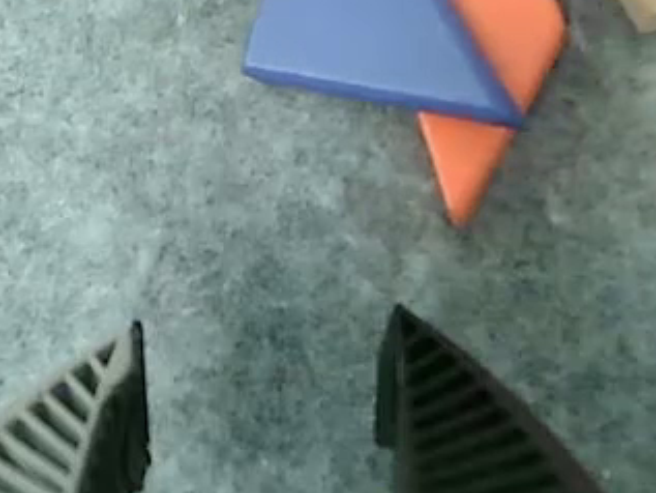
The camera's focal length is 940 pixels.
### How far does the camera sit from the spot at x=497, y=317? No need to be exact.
roughly 15 centimeters

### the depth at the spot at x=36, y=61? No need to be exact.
roughly 16 centimeters

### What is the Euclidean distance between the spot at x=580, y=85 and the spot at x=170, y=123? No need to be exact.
roughly 7 centimeters

